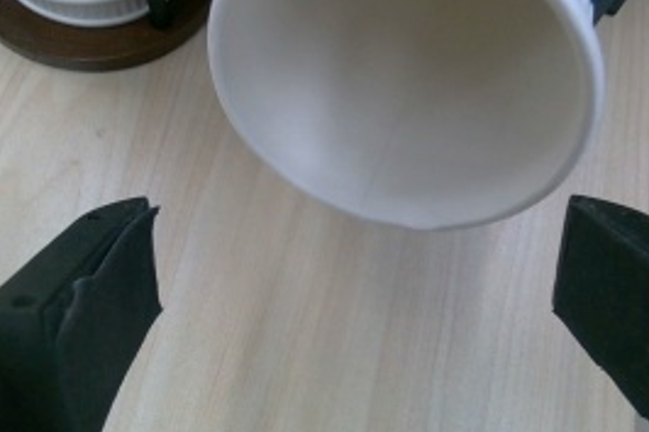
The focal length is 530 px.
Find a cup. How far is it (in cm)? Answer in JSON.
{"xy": [406, 57], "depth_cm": 13.2}
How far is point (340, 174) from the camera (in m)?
0.12
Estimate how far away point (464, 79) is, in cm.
12.7
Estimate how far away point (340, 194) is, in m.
0.12
